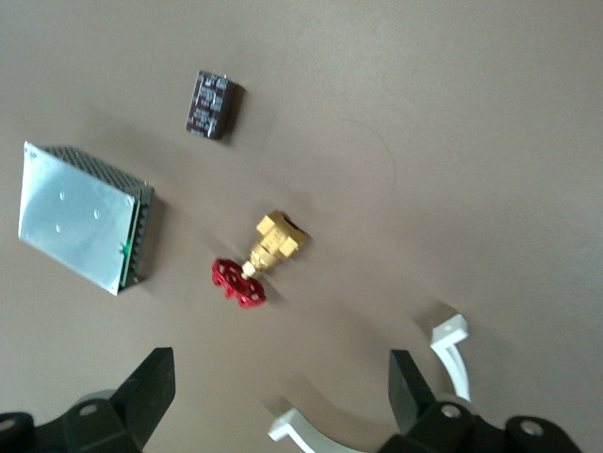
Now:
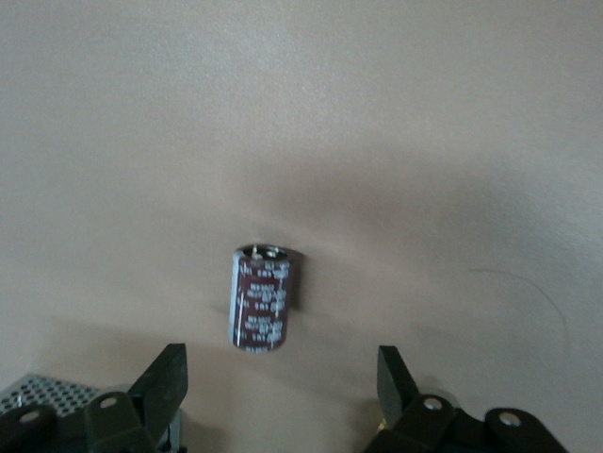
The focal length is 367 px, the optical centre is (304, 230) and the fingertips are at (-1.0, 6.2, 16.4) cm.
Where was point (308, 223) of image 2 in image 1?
[252, 66]
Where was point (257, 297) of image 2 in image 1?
[203, 95]
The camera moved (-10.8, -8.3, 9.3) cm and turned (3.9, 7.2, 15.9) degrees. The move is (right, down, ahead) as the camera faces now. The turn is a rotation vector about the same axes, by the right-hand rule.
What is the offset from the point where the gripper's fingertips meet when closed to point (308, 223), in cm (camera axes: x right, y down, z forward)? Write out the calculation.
Match in image 1: (252, 66)
Lens distortion: small
Without the rotation = (252, 66) rotated by (-3.9, -7.2, -15.9) degrees = (166, 117)
Parallax in x = 166 - 308 = -142 px
Pixels from centre = 166 - 304 = -138 px
Depth = (focal length * move right - pixels from centre * move ahead) / parallax = (367 * (-10.8) - (-138) * 9.3) / (-142) = (-3963.6 - (-1283.4)) / (-142) = -2680.2 / (-142) = 18.9 cm
Right of the camera = (x - centre x) * depth / focal length = (308 - 304) * 18.9 / 367 = 0.2 cm
Down from the camera = (y - centre y) * depth / focal length = (223 - 230) * 18.9 / 367 = -0.4 cm
Offset = (right, down, depth) - fingertips = (0.2, -0.4, 18.9) - (-1.0, 6.2, 16.4) = (1.2, -6.6, 2.5) cm
Would the fingertips close on that exact spot? no
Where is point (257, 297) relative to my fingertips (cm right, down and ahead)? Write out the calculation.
Match in image 1: (203, 95)
Lens distortion: small
Without the rotation = (203, 95) rotated by (-3.9, -7.2, -15.9) degrees = (123, 156)
Parallax in y = 156 - 297 = -141 px
Pixels from centre = 156 - 230 = -74 px
Depth = (focal length * move down - pixels from centre * move ahead) / parallax = (367 * (-8.3) - (-74) * 9.3) / (-141) = (-3046.1 - (-688.2)) / (-141) = -2357.9 / (-141) = 16.7 cm
Right of the camera = (x - centre x) * depth / focal length = (257 - 304) * 16.7 / 367 = -2.1 cm
Down from the camera = (y - centre y) * depth / focal length = (297 - 230) * 16.7 / 367 = 3.0 cm
Offset = (right, down, depth) - fingertips = (-2.1, 3.0, 16.7) - (-1.0, 6.2, 16.4) = (-1.1, -3.2, 0.3) cm
Would the fingertips close on that exact spot? no
